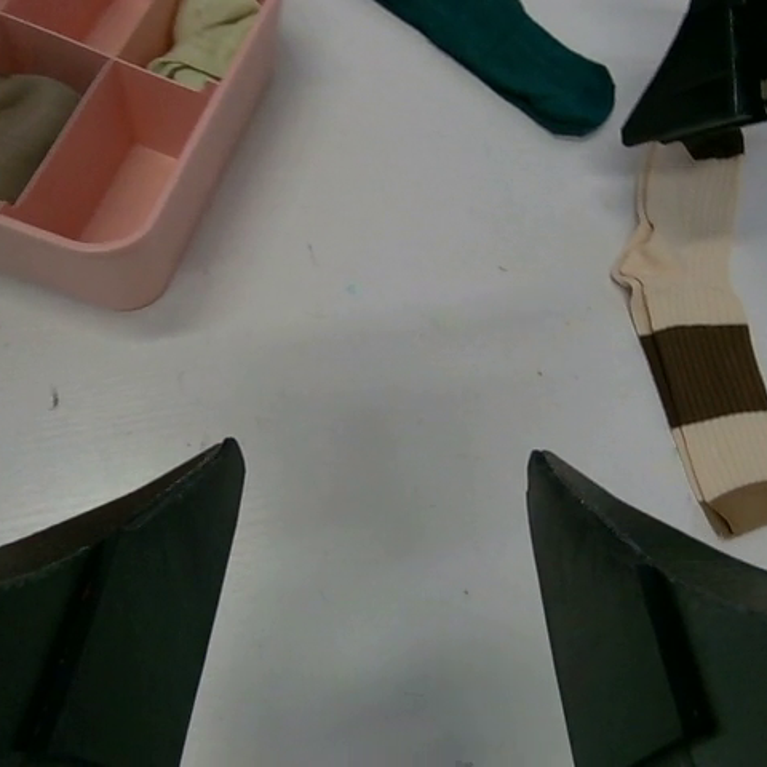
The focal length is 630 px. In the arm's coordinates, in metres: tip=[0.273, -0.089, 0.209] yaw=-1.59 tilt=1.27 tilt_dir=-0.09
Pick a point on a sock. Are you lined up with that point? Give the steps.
Sock: at (561, 88)
Spot straight below the gripper: (307, 556)
Offset right in the image: about 0.163 m
Offset up in the image: about 0.347 m
Image right, in the arm's axes = (cos(yaw), sin(yaw)) = (cos(-1.59), sin(-1.59)) = (-0.019, -1.000)
Image up, in the arm's axes = (-sin(yaw), cos(yaw)) = (1.000, -0.019)
Move = offset right * image right + offset up * image up = 0.163 * (-0.019, -1.000) + 0.347 * (1.000, -0.019) = (0.344, -0.170) m
Goal = tip + move = (0.273, -0.089) + (0.344, -0.170) = (0.617, -0.259) m
Length of the move = sqrt(0.344^2 + (-0.170)^2) = 0.384 m
Lined up (within 0.02 m)? 0.384 >= 0.02, so no
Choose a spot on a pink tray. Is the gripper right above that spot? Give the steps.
Pink tray: at (99, 227)
Spot straight below the gripper: (307, 556)
Offset right in the image: about -0.132 m
Offset up in the image: about 0.176 m
Image right, in the arm's axes = (cos(yaw), sin(yaw)) = (cos(-1.59), sin(-1.59)) = (-0.019, -1.000)
Image up, in the arm's axes = (-sin(yaw), cos(yaw)) = (1.000, -0.019)
Move = offset right * image right + offset up * image up = -0.132 * (-0.019, -1.000) + 0.176 * (1.000, -0.019) = (0.179, 0.129) m
Goal = tip + move = (0.273, -0.089) + (0.179, 0.129) = (0.452, 0.040) m
Length of the move = sqrt(0.179^2 + 0.129^2) = 0.221 m
Lined up (within 0.02 m)? 0.221 >= 0.02, so no
